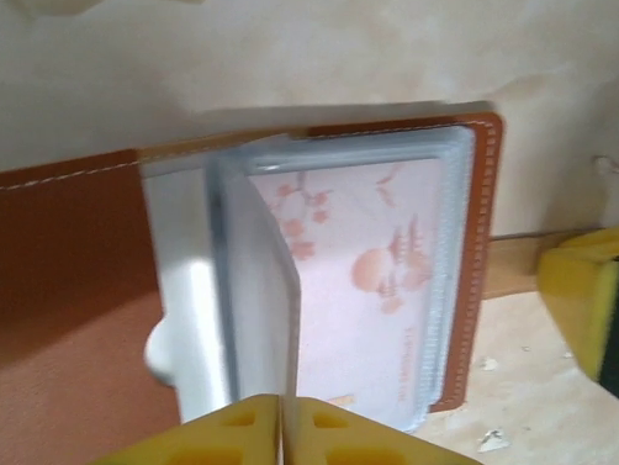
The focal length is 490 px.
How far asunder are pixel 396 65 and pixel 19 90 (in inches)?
3.51

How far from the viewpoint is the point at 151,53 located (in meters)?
0.11

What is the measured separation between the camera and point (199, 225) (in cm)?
11.9

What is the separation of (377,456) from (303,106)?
8.3cm

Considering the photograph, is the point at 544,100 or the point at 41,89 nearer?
the point at 41,89

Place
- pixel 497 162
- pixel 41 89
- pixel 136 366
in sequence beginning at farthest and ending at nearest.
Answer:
pixel 497 162
pixel 136 366
pixel 41 89

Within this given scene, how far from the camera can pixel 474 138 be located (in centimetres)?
13.6

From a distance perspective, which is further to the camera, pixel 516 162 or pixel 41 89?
pixel 516 162

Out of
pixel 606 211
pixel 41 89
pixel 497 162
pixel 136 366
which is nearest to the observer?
pixel 41 89

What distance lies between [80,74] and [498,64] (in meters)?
0.11

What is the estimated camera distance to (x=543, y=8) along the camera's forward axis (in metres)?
0.13

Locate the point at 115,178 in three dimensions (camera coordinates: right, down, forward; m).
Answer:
(-0.044, -0.012, 0.108)

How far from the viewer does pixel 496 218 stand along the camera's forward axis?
6.17 inches

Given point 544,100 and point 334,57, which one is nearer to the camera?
point 334,57

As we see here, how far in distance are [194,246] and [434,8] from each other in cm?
8.5

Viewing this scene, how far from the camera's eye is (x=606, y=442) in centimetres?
23.0

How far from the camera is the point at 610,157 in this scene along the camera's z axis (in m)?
0.16

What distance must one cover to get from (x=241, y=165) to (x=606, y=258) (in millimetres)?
98

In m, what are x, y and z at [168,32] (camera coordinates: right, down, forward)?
(-0.031, -0.044, 0.106)

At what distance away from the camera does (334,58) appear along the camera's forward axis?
0.396 feet

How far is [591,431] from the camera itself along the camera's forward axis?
22.2 centimetres

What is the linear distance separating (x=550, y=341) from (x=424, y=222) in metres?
0.10

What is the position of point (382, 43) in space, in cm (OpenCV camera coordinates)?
(1.8, -4.7, 12.3)
